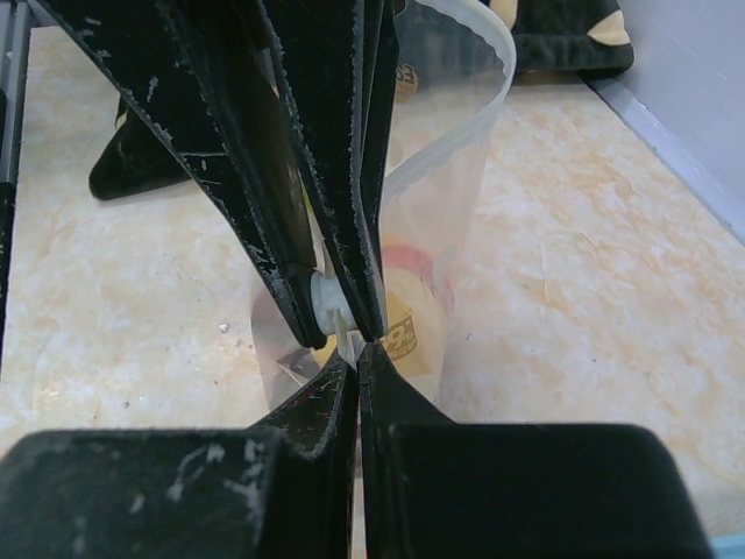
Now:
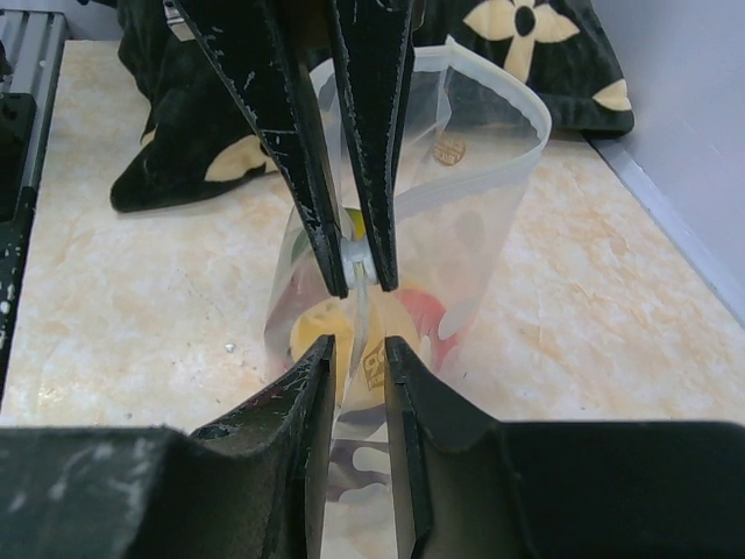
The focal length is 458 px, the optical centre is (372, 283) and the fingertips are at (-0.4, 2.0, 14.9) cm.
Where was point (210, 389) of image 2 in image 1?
[206, 371]
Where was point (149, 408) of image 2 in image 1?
[146, 395]
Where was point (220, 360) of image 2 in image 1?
[215, 341]
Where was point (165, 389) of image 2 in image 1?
[162, 375]
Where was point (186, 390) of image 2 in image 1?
[183, 374]
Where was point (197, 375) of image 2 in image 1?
[192, 358]
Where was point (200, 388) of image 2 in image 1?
[197, 371]
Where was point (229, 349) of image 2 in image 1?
[224, 330]
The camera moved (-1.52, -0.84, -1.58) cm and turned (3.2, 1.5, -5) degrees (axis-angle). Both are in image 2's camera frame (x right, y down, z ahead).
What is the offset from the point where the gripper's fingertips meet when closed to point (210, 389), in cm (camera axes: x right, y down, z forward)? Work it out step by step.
Match in image 1: (206, 371)
Lens distortion: small
Without the rotation = (206, 371) rotated by (-3.2, -1.5, 5) degrees = (182, 383)
Disparity in x = 182 - 210 = -28 px
Pixels from centre = 182 - 372 = -190 px
Depth = (focal length · move right - pixels from centre · move ahead) / disparity = (458 · (-1.52) - (-190) · (-1.58)) / (-28) = (-696.16 - 300.2) / (-28) = -996.36 / (-28) = 35.6 cm
Right of the camera = (x - centre x) · depth / focal length = (210 - 372) · 35.6 / 458 = -12.6 cm
Down from the camera = (y - centre y) · depth / focal length = (389 - 283) · 35.6 / 458 = 8.2 cm
Offset = (right, down, depth) - fingertips = (-12.6, 8.2, 35.6) - (-0.4, 2.0, 14.9) = (-12.2, 6.2, 20.7) cm
Between the fingers? no
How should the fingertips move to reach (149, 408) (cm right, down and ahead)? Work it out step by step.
Match in image 1: (146, 395)
Lens distortion: small
Without the rotation = (146, 395) rotated by (-3.2, -1.5, 5) degrees = (117, 403)
Disparity in x = 117 - 149 = -32 px
Pixels from centre = 117 - 372 = -255 px
Depth = (focal length · move right - pixels from centre · move ahead) / disparity = (458 · (-1.52) - (-255) · (-1.58)) / (-32) = (-696.16 - 402.9) / (-32) = -1099.06 / (-32) = 34.3 cm
Right of the camera ≈ -16.9 cm
Down from the camera ≈ 9.5 cm
Offset = (right, down, depth) - fingertips = (-16.9, 9.5, 34.3) - (-0.4, 2.0, 14.9) = (-16.5, 7.5, 19.4) cm
Between the fingers? no
